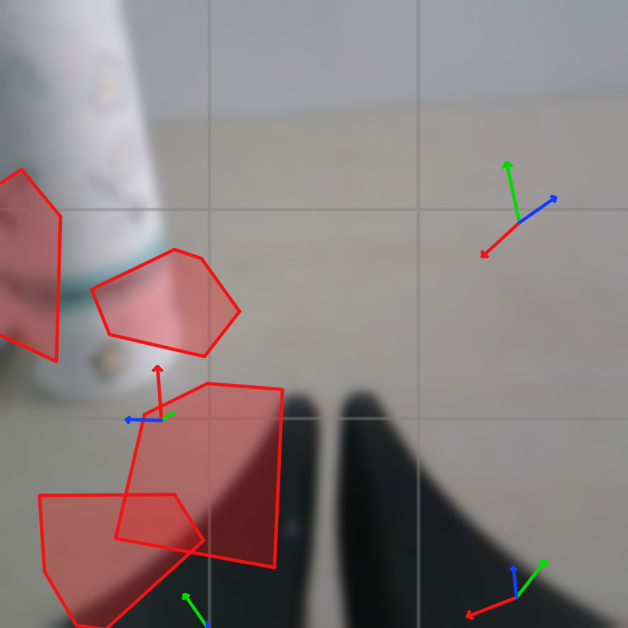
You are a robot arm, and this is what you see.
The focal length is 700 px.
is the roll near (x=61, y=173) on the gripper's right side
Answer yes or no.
no
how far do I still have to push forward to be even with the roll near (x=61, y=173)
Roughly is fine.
8 inches
